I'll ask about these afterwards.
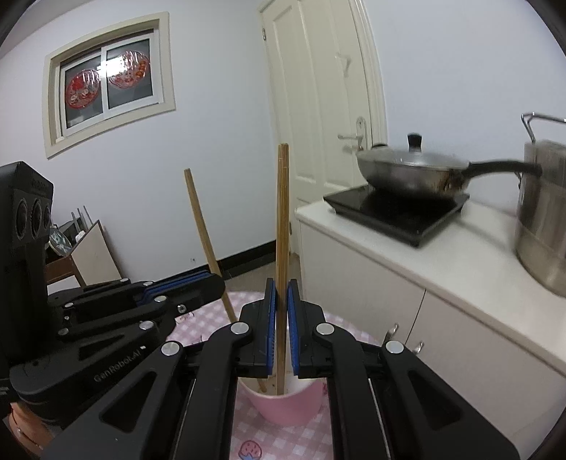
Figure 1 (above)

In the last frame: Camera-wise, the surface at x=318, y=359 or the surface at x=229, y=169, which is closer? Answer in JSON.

{"value": "surface at x=318, y=359"}

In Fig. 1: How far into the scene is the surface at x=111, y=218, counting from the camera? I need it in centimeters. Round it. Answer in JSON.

{"value_cm": 120}

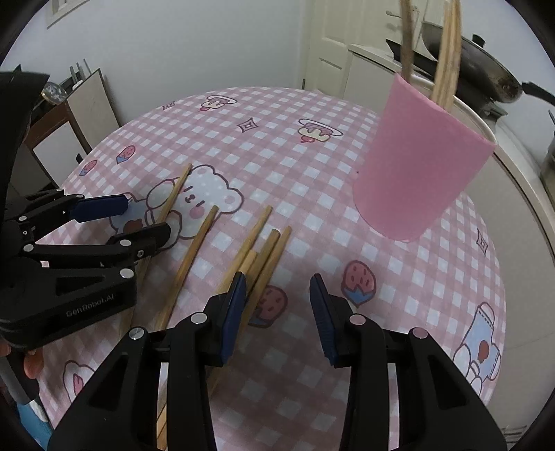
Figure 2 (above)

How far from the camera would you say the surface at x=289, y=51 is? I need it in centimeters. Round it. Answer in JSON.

{"value_cm": 116}

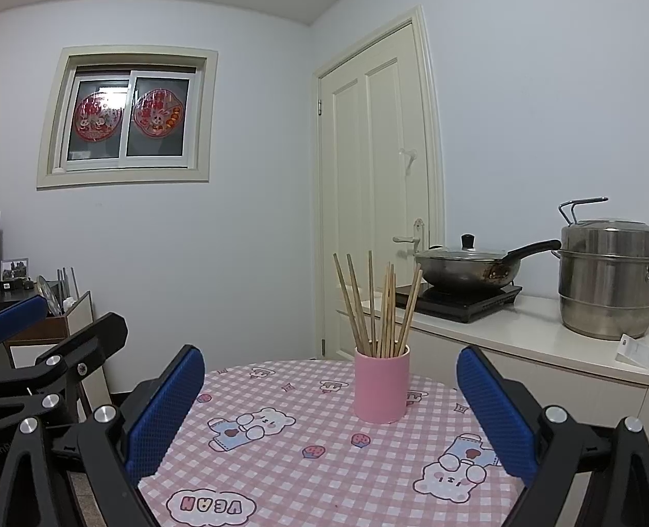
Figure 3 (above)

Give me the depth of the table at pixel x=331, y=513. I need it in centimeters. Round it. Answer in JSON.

{"value_cm": 25}

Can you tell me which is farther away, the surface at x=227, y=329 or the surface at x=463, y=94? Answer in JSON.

{"value": "surface at x=227, y=329"}

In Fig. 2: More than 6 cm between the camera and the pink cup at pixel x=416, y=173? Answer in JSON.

{"value": true}

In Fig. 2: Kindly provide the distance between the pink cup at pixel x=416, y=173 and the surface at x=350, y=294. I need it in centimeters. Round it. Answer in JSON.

{"value_cm": 9}

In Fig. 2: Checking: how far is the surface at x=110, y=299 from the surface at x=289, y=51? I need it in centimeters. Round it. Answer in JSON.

{"value_cm": 169}

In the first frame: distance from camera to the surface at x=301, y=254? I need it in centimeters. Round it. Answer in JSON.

{"value_cm": 63}

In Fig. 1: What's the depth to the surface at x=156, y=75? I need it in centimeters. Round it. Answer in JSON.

{"value_cm": 109}

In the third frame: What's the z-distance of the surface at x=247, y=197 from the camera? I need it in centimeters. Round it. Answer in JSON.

{"value_cm": 179}

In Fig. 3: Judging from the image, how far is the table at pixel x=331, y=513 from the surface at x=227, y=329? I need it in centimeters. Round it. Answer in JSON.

{"value_cm": 163}

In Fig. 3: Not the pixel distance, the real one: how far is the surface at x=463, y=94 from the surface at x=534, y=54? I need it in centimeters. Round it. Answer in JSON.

{"value_cm": 34}

